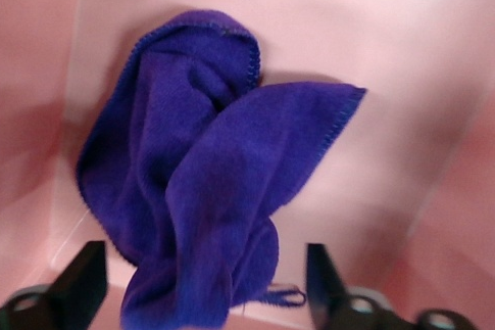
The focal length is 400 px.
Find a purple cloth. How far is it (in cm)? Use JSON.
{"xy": [194, 152], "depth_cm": 17.4}
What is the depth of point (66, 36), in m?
0.20
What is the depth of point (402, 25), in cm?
19.7
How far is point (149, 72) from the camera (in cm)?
18.5
